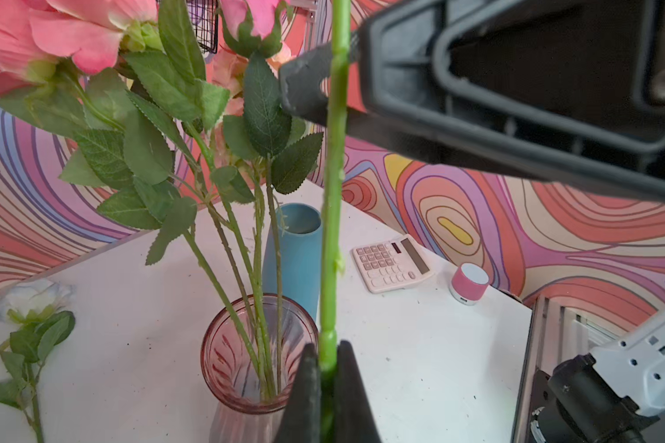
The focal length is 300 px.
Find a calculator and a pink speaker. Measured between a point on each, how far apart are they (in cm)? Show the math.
Calculator: pixel (391, 261), depth ≈ 64.5 cm
Pink speaker: pixel (470, 282), depth ≈ 58.7 cm
Difference across the image ≈ 14.4 cm
Depth difference = 64.5 - 58.7 = 5.8 cm
Distance = √(difference across the image² + depth difference²) = √(14.4² + 5.8²) = 15.5 cm
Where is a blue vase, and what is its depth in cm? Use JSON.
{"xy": [297, 254], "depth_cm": 38.1}
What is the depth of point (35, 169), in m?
0.487
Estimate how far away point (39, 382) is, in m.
0.387
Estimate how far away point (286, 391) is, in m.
0.248
